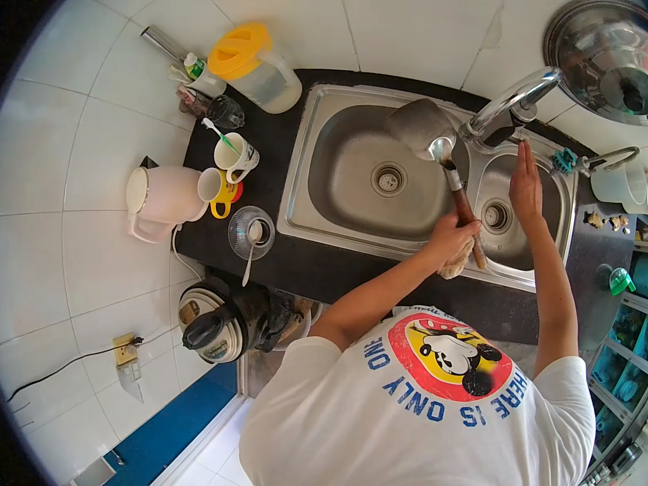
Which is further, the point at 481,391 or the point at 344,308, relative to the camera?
the point at 344,308

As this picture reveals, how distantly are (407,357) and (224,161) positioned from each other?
1.704 ft

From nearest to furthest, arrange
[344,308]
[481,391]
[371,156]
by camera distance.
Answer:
[481,391]
[344,308]
[371,156]

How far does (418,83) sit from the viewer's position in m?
0.47

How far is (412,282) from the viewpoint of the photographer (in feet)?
1.21

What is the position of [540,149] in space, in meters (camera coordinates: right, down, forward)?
(0.518, -0.236, 0.401)

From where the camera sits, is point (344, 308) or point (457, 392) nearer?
point (457, 392)

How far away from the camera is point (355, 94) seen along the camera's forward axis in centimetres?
51.3

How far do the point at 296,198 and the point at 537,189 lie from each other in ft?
1.72

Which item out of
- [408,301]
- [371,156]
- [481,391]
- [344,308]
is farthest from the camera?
[371,156]

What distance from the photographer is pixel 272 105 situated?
0.55 metres

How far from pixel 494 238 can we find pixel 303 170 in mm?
569

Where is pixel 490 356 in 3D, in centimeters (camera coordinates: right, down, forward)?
(18.6, 13.1, 21.4)

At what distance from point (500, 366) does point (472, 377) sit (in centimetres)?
4.0

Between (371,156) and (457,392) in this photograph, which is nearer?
(457,392)

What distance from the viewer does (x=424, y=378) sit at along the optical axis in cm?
20.5

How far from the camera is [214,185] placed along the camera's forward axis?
1.723 ft

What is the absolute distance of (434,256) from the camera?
1.148ft

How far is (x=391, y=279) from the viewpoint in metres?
0.36

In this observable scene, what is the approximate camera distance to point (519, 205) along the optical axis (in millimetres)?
351

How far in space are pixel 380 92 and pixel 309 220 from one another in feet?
1.15

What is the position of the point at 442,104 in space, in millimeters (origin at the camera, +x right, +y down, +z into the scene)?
(262, -325, 462)

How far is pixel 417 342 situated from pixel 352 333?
139 mm
